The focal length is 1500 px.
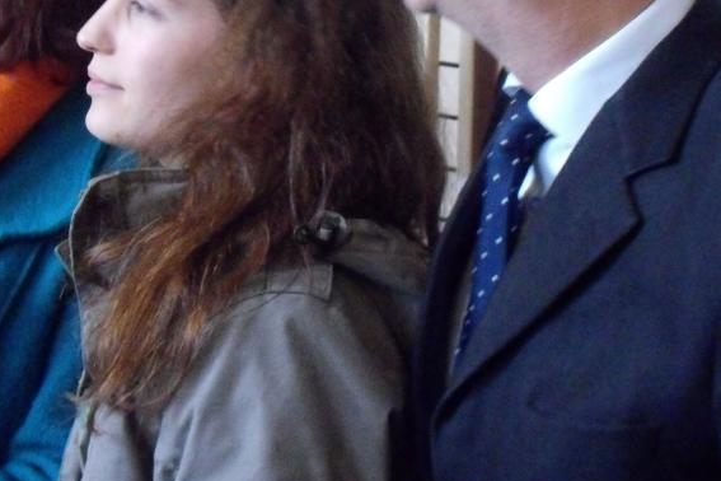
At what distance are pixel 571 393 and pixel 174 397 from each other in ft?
1.28

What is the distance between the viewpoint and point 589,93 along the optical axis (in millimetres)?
1236

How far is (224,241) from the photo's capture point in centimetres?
139

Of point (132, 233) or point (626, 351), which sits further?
point (132, 233)

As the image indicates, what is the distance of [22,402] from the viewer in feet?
5.70

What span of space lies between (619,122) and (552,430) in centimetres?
24

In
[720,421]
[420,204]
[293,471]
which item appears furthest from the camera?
[420,204]

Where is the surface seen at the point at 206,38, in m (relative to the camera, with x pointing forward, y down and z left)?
(1.46, -0.20, 0.15)

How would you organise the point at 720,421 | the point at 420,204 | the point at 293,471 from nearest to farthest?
the point at 720,421 → the point at 293,471 → the point at 420,204

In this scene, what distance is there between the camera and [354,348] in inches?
53.1

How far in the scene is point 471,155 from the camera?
2.27 metres

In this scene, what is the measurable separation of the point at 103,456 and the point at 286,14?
0.45m

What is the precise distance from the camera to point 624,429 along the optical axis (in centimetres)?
111

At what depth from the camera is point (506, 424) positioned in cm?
120

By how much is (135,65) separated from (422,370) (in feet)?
1.39

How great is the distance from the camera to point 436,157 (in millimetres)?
1553

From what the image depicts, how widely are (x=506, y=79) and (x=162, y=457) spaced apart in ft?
2.17

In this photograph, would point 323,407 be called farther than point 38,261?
No

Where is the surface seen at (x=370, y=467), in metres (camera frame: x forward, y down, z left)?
(1.33, 0.20, -0.01)

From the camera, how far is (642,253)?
1.14m

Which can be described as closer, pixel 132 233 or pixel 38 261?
pixel 132 233

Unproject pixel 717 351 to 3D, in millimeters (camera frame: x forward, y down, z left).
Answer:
(1067, 78, -250)

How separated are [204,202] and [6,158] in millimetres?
465
